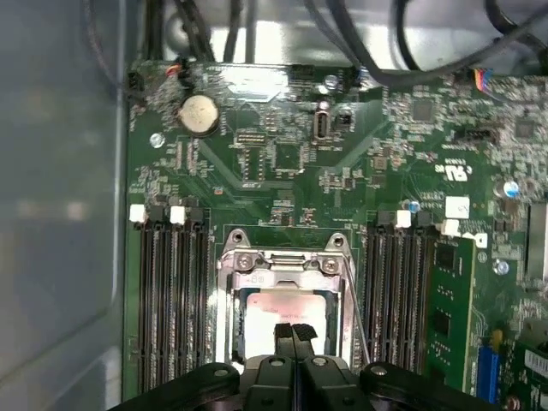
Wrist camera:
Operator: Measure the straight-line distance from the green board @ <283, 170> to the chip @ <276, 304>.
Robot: Measured point to point, the green board @ <283, 170> and the chip @ <276, 304> are 7.3 cm apart.
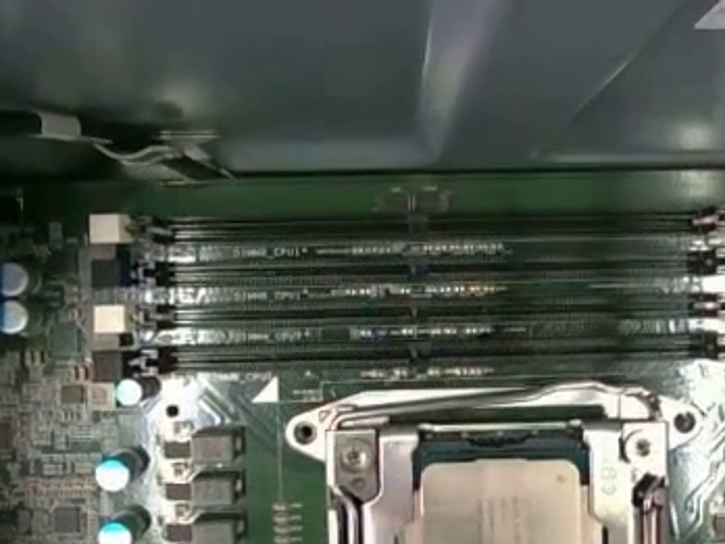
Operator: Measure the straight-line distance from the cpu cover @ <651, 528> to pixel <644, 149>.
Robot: Measured point to point, the cpu cover @ <651, 528> and pixel <644, 149> are 9.1 cm apart.
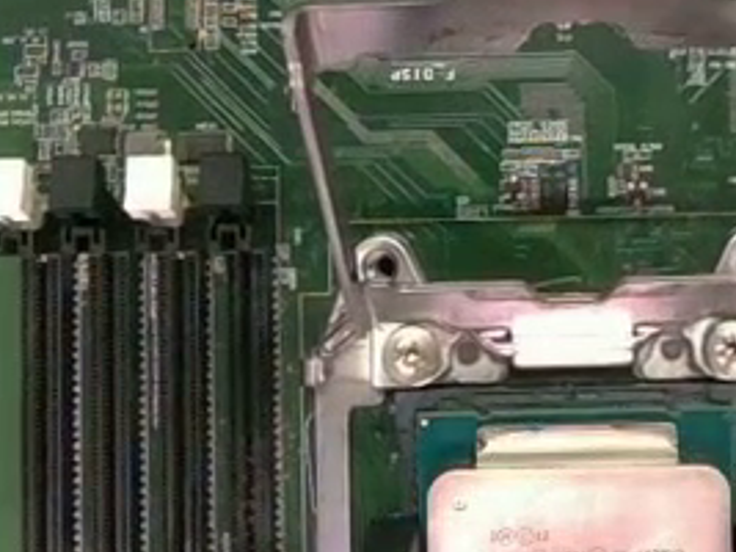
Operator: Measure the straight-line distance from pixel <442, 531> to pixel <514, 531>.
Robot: Measured point to point, pixel <442, 531> and pixel <514, 531> are 1.0 cm apart.
